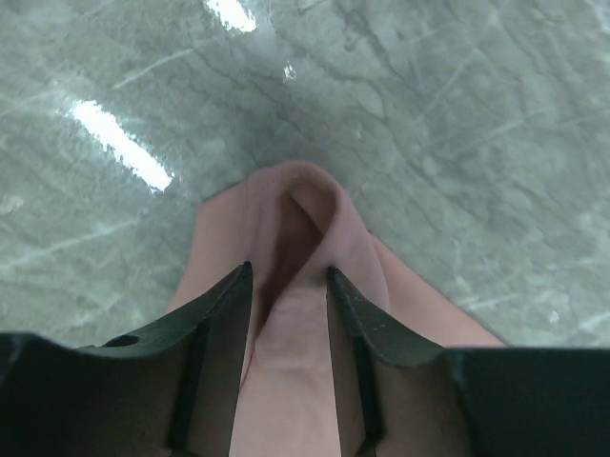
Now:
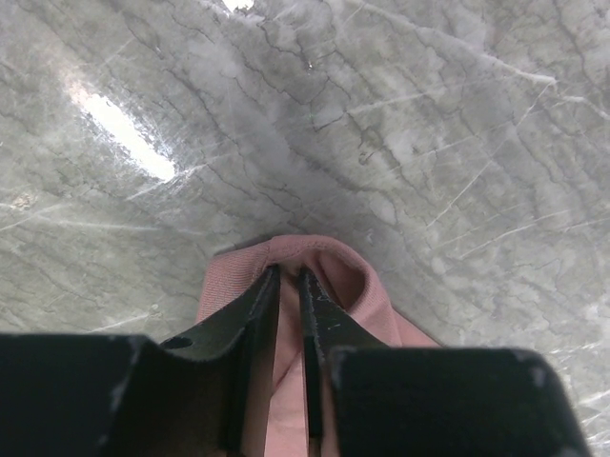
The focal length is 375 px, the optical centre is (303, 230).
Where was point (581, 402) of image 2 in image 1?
[580, 326]
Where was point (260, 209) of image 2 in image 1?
[249, 100]
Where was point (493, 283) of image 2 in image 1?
[485, 187]
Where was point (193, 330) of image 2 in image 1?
on the gripper
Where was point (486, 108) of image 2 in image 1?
out of view
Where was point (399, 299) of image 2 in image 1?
[392, 204]
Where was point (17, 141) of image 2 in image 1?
[0, 18]
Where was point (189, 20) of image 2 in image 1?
out of view
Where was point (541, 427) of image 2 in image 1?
on the gripper
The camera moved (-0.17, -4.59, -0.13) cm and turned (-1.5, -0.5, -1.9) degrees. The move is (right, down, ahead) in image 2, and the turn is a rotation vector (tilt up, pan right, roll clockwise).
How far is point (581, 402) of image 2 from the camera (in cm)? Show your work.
In image 1: (580, 326)
Lens distortion: small
With the camera's turn undone = (580, 326) rotated by (1.5, 0.5, 1.9) degrees = (580, 325)
Parallax in y = 325 - 402 = -77 px
Pixels from centre = 325 - 230 = 95 px
Depth = (focal length * move down - pixels from centre * move ahead) / parallax = (375 * (-4.59) - 95 * (-0.13)) / (-77) = (-1721.25 - (-12.35)) / (-77) = -1708.9 / (-77) = 22.2 cm
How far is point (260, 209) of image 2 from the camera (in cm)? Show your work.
In image 1: (249, 100)
Lens distortion: small
With the camera's turn undone = (249, 100) rotated by (1.5, 0.5, 1.9) degrees = (256, 87)
Parallax in y = 87 - 209 = -122 px
Pixels from centre = 87 - 230 = -143 px
Depth = (focal length * move down - pixels from centre * move ahead) / parallax = (375 * (-4.59) - (-143) * (-0.13)) / (-122) = (-1721.25 - 18.59) / (-122) = -1739.84 / (-122) = 14.3 cm
